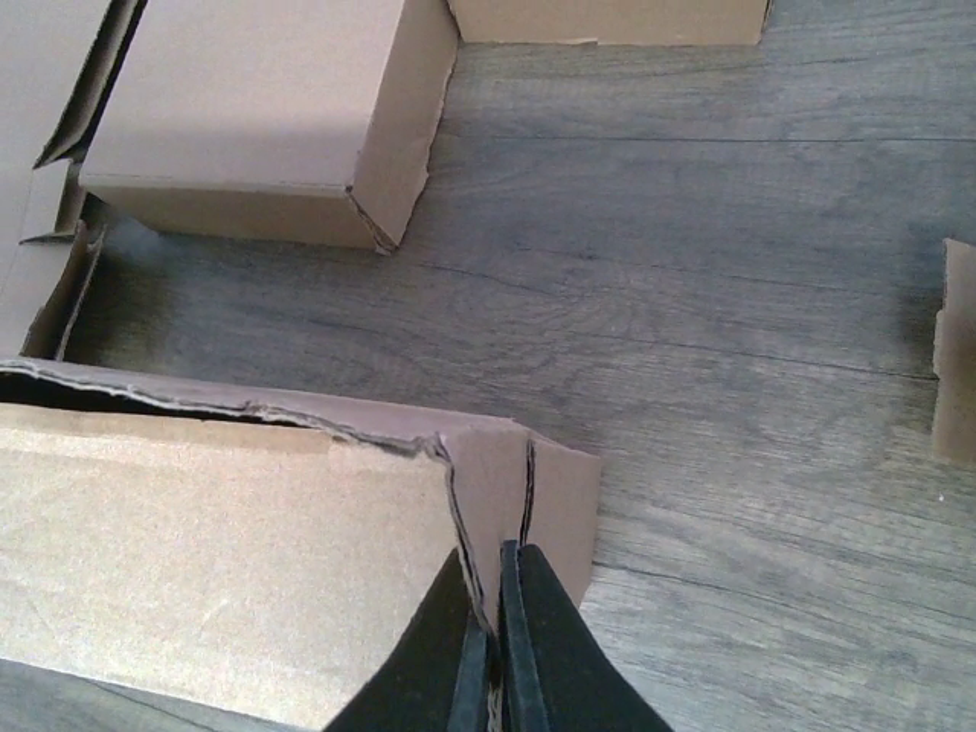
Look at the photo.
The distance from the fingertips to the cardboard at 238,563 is 59 millimeters.
